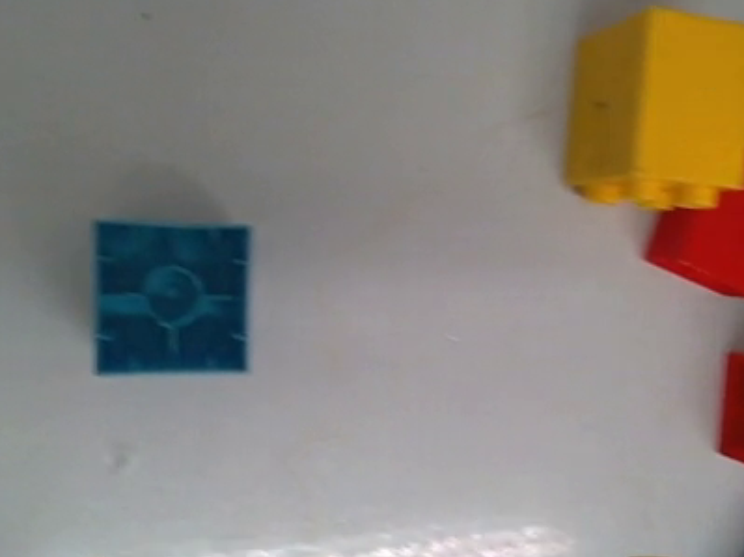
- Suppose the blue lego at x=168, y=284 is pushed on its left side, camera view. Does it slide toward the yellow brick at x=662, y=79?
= yes
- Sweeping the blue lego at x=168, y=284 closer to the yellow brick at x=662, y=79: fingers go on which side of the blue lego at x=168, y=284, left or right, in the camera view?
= left
